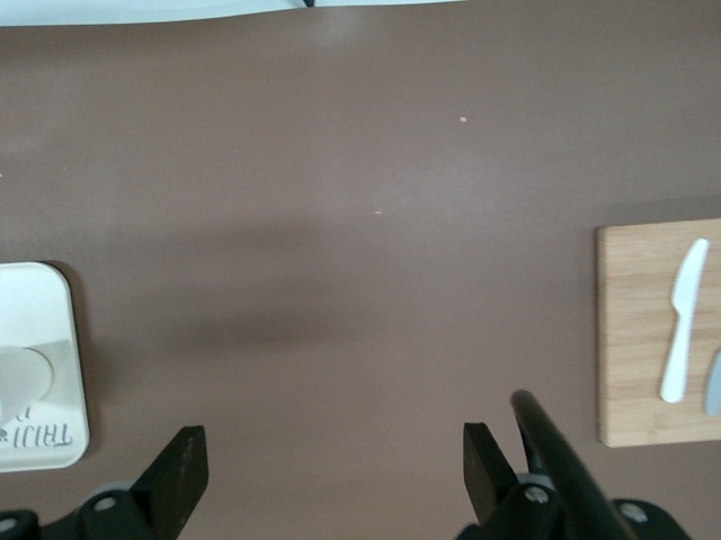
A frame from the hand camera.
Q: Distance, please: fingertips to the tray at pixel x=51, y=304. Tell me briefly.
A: It's 42.0 centimetres.
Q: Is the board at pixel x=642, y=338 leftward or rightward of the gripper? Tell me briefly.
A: Right, as far as I can tell.
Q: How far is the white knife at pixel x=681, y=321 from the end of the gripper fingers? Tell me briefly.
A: Close to 44.1 centimetres.
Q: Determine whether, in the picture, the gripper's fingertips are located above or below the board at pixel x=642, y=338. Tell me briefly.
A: In the picture, the gripper's fingertips are below the board at pixel x=642, y=338.
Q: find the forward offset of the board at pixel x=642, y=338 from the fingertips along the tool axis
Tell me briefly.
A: 28.0 centimetres from the fingertips.
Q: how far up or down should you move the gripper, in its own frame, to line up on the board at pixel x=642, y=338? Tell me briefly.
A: It's 4.2 centimetres down in the gripper's frame.
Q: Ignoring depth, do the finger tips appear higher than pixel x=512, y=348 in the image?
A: No.
